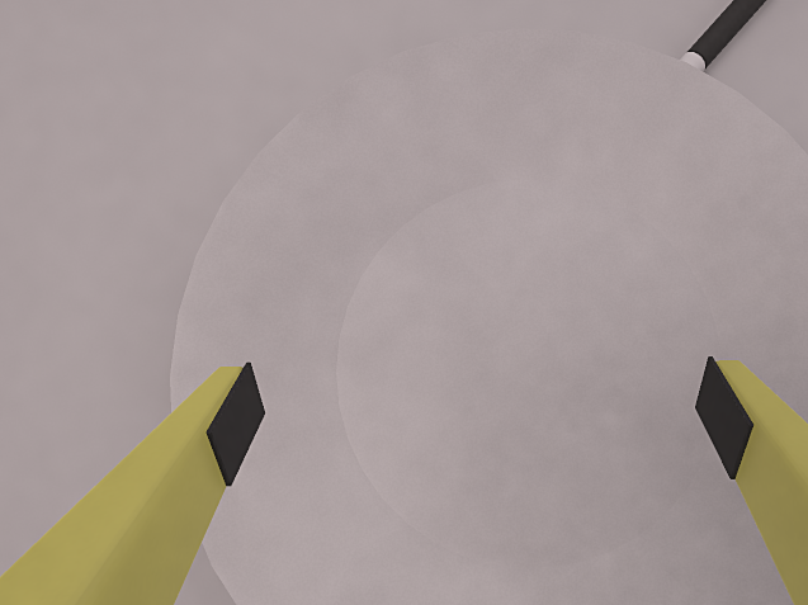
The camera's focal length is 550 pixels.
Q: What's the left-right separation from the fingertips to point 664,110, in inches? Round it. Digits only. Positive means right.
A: 3
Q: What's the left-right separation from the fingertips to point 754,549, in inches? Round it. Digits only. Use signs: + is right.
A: 4
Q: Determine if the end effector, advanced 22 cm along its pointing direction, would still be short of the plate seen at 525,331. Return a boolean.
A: false
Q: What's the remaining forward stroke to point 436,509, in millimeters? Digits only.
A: 58
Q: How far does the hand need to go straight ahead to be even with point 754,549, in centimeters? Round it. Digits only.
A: 4
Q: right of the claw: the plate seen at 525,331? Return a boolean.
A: true
